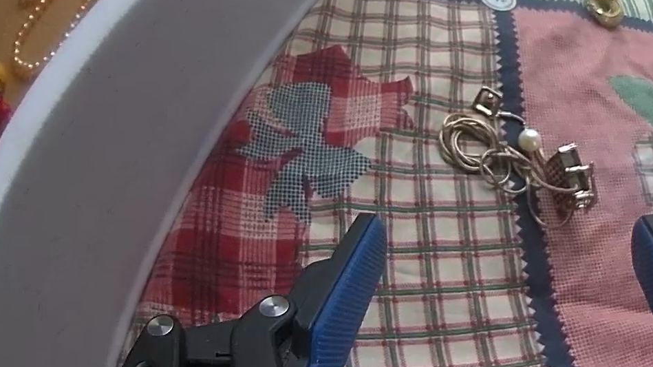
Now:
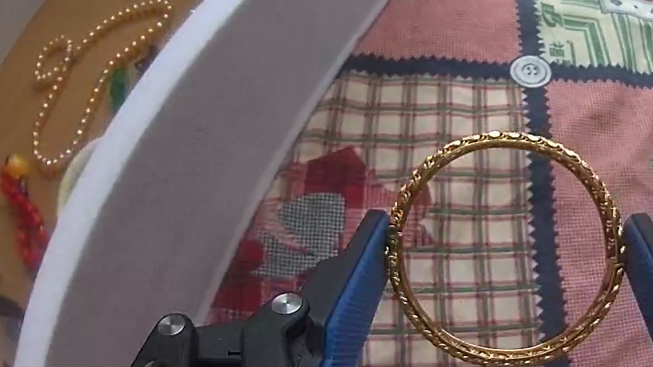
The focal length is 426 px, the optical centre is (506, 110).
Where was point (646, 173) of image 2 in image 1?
[603, 87]
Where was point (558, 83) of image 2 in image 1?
[522, 9]
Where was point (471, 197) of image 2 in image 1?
[448, 91]
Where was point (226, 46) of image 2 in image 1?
out of view
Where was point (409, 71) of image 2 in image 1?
out of view
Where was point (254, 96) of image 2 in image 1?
out of view
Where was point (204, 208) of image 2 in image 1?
[205, 67]
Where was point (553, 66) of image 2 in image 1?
out of view
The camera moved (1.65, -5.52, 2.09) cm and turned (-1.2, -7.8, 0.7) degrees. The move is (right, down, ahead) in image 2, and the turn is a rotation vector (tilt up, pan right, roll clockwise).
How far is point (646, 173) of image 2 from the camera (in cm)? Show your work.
Match in image 1: (603, 87)
Lens distortion: too large to triangulate
Depth ~ 22.6 cm
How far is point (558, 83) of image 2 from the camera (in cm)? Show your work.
Match in image 1: (522, 9)
Lens distortion: small
Corrected for the turn = (522, 9) rotated by (1.2, 7.8, -0.7) degrees = (580, -3)
Shift in y = -3 - 83 = -86 px
Pixels from centre = -3 - 110 = -113 px
Depth = (focal length * move down - pixels from centre * move ahead) / shift = (426 * (-5.52) - (-113) * 2.09) / (-86) = (-2351.52 - (-236.17)) / (-86) = -2115.35 / (-86) = 24.6 cm
